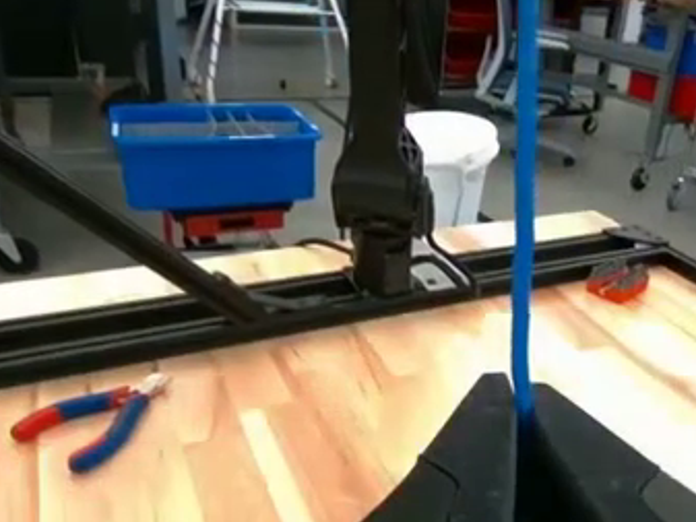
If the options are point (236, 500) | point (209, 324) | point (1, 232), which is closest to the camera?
point (236, 500)

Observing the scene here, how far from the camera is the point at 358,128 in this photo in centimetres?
56.7

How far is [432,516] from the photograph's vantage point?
0.061 metres

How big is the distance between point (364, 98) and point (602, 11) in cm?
389.2

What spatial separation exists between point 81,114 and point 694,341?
107.24 inches

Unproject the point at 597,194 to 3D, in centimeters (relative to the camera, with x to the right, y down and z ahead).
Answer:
(125.0, -33.3, 320.9)

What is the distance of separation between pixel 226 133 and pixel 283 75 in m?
2.961

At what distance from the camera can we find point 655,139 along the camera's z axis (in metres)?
3.342

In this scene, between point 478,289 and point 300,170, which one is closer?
point 478,289

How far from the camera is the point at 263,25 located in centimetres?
515.2

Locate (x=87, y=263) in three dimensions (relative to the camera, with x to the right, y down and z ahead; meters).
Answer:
(-0.835, 0.011, 2.352)

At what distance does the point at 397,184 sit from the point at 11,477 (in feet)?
1.153

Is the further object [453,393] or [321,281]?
[321,281]

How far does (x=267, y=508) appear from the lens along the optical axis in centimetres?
42.8

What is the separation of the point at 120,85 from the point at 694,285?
2765 mm

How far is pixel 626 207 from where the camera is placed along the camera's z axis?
120.87 inches

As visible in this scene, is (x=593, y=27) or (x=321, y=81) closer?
(x=593, y=27)

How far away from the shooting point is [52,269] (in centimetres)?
230.4

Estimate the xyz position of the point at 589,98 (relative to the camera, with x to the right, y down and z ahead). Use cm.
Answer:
(156.5, -105.8, 418.0)

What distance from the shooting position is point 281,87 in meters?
4.577

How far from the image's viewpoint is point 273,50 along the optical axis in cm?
518.7

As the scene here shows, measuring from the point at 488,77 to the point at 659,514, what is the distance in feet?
12.220

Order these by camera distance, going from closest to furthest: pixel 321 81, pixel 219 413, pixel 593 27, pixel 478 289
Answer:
pixel 219 413
pixel 478 289
pixel 593 27
pixel 321 81
